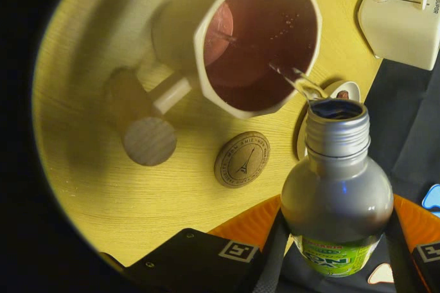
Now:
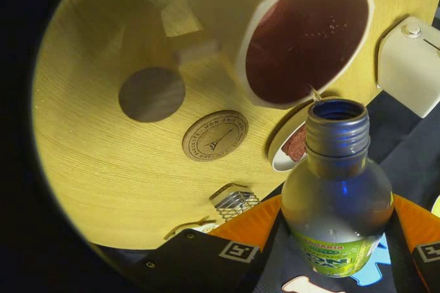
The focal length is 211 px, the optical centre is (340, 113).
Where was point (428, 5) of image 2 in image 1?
out of view
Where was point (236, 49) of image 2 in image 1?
[198, 79]
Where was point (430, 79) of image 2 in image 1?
[419, 32]
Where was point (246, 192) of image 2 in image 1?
hidden
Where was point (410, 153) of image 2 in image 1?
[437, 109]
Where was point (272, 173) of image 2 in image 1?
hidden
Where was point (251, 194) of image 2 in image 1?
hidden
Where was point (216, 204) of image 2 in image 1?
hidden
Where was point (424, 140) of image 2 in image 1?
out of view
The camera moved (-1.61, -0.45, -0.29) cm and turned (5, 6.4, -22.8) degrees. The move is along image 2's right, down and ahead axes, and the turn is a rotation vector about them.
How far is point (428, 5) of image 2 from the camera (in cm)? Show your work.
Match in image 1: out of view, so can't triangulate
Estimated depth ≈ 44.7 cm
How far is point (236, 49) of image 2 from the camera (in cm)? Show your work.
Match in image 1: (198, 79)
Lens distortion: too large to triangulate
Estimated depth ≈ 6.9 cm
